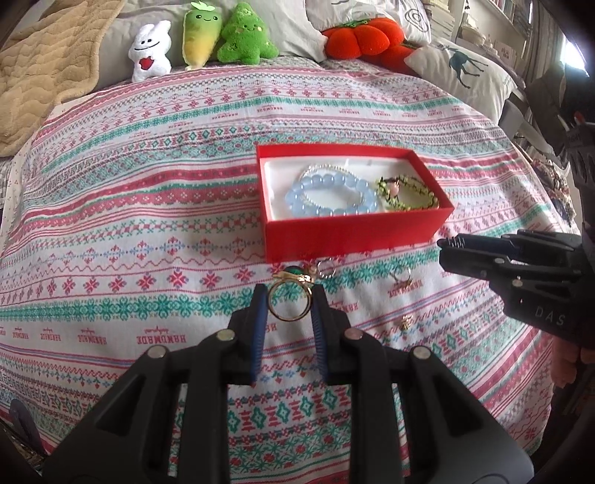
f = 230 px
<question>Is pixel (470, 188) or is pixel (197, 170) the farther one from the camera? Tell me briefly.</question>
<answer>pixel (470, 188)</answer>
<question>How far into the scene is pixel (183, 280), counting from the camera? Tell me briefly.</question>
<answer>It's about 16.9 centimetres away.</answer>
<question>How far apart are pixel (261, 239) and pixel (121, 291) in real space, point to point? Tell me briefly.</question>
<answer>Close to 13.4 centimetres.</answer>
